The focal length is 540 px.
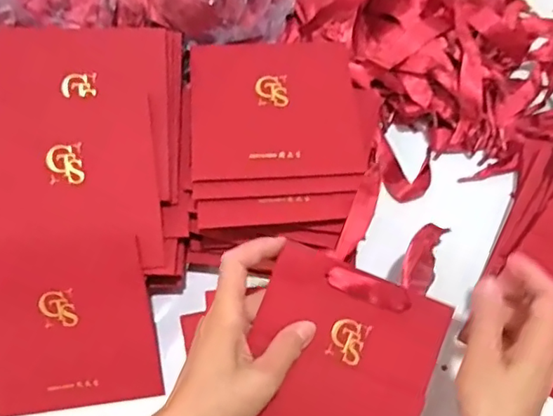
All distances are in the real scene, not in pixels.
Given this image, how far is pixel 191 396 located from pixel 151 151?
0.20 meters

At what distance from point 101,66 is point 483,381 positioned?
37.6 cm

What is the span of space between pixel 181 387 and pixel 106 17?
31.5 centimetres

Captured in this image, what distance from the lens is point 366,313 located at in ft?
1.28

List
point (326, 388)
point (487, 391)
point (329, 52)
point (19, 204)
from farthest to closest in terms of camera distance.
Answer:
1. point (329, 52)
2. point (19, 204)
3. point (326, 388)
4. point (487, 391)

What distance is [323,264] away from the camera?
38.7cm

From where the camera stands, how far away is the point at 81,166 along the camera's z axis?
44.2cm

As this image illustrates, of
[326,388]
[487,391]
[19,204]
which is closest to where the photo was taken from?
[487,391]

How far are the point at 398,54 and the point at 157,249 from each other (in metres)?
0.29

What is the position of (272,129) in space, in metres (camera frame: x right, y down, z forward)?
(-0.003, -0.063, 0.468)

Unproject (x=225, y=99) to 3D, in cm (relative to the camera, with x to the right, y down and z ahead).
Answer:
(-4.2, -8.9, 47.7)

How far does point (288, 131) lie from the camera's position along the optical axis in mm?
468

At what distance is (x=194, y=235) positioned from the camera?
1.530ft

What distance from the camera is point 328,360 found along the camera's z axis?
38.6 cm

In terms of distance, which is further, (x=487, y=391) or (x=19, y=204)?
(x=19, y=204)

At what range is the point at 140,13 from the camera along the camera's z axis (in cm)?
48.3

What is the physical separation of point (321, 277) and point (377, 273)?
0.419 feet

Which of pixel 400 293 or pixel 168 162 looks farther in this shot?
pixel 168 162

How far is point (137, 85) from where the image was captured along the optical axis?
0.45 m

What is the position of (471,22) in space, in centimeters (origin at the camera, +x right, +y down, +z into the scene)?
(19.4, -18.0, 56.3)

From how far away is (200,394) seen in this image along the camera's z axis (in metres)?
0.33

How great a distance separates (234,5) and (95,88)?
0.469ft

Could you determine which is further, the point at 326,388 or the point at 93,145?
the point at 93,145
